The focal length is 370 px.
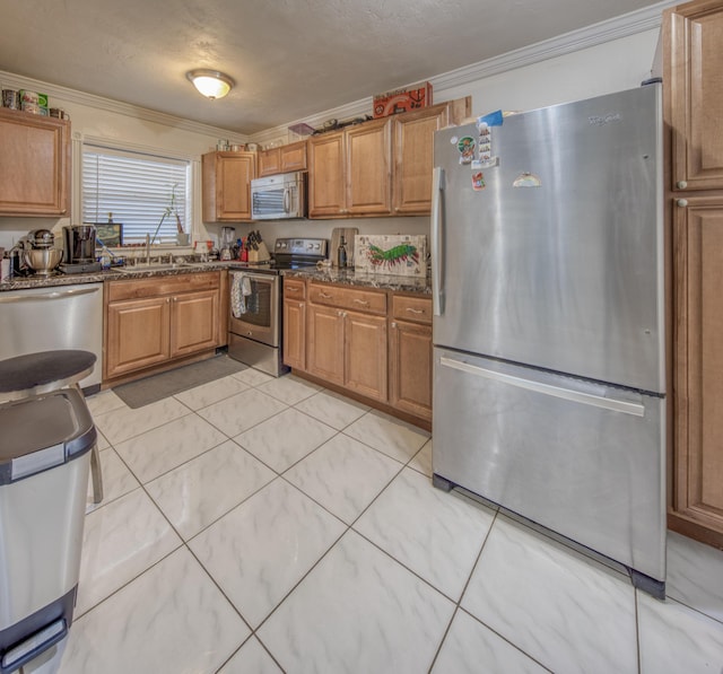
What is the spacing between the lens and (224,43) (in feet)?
7.57

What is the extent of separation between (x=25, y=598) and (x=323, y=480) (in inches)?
45.0

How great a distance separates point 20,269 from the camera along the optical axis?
109 inches

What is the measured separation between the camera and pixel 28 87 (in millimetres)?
2852

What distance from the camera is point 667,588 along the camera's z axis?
132cm

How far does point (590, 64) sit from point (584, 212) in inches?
65.4

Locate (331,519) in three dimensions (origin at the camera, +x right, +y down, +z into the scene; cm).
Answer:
(-13, 81, 163)

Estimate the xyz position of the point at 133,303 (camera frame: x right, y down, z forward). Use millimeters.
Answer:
(-1851, -276, 3002)

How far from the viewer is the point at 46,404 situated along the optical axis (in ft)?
3.88

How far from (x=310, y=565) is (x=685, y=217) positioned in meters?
1.90

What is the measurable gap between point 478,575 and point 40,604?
1.39 metres

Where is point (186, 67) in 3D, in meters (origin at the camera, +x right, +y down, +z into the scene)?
(-1.23, -1.91, 2.61)

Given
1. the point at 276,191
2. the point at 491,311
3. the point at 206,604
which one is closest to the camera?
the point at 206,604

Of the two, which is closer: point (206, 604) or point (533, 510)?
point (206, 604)

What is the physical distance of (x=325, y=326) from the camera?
2.84m

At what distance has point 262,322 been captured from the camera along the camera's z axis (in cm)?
331

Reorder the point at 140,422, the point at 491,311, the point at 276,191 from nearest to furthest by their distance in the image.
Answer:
the point at 491,311
the point at 140,422
the point at 276,191

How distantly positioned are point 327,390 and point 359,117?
7.24 feet

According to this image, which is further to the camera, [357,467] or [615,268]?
[357,467]

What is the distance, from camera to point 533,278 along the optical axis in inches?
55.2

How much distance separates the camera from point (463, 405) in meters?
1.69

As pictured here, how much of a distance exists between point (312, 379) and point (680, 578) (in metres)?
2.45

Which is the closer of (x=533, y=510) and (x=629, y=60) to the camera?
(x=533, y=510)
